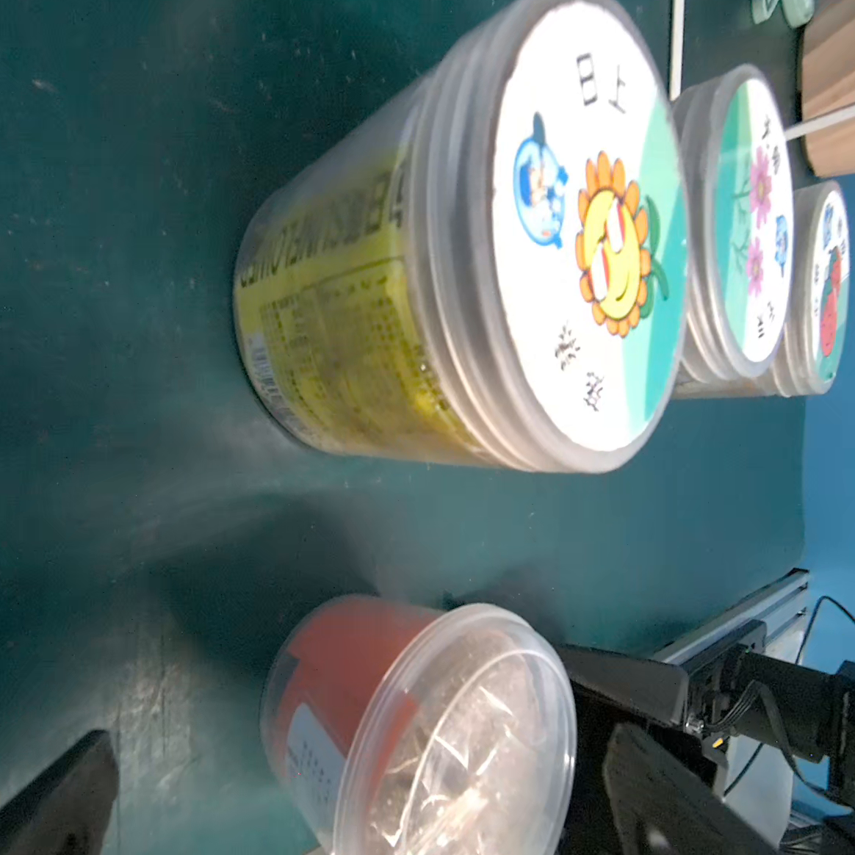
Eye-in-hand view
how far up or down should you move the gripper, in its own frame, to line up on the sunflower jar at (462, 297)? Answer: up: 7.4 centimetres
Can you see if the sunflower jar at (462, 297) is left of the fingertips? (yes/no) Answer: no
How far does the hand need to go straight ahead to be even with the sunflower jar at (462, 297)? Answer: 1.3 centimetres
